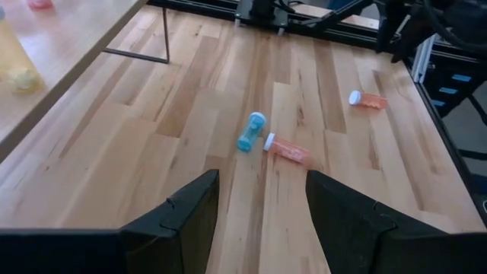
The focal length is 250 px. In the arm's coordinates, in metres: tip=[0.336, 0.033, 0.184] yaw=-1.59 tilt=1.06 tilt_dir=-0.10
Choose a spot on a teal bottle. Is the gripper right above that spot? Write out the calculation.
Teal bottle: at (249, 131)
Going straight down, the gripper lands: below the picture
Gap right in the picture: about 0.021 m
Gap up in the picture: about 0.192 m
Picture right, in the arm's axes = (cos(yaw), sin(yaw)) = (cos(-1.59), sin(-1.59)) = (-0.019, -1.000)
Picture up, in the arm's axes = (-sin(yaw), cos(yaw)) = (1.000, -0.019)
Move = gap right * picture right + gap up * picture up = 0.021 * (-0.019, -1.000) + 0.192 * (1.000, -0.019) = (0.192, -0.025) m
Goal = tip + move = (0.336, 0.033) + (0.192, -0.025) = (0.528, 0.008) m
Length of the move = sqrt(0.192^2 + (-0.025)^2) = 0.194 m
Lined up (within 0.02 m)? 0.194 >= 0.02, so no
